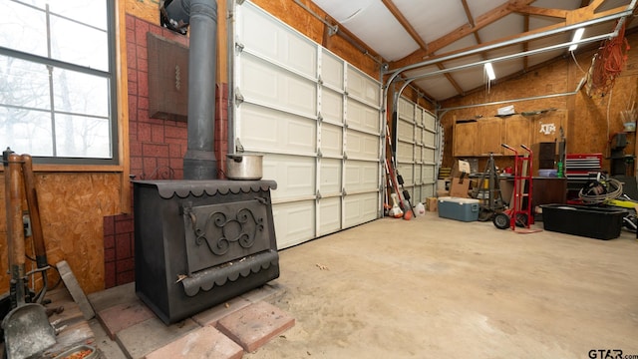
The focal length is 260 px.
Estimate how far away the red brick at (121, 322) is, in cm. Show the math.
Edges: (103, 327), (143, 304)
True span ≈ 31.4 cm
Span in the image = √((143 − 103)² + (327 − 304)²) = 46 px
Depth = focal length × true span ÷ span in the image = 260 × 31.4 ÷ 46 = 177.5 cm
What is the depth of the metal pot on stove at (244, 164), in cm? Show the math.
Edges: (225, 166), (263, 166)
True span ≈ 32.0 cm
Span in the image = 263 − 225 = 38 px
Depth = focal length × true span ÷ span in the image = 260 × 32.0 ÷ 38 = 218.9 cm
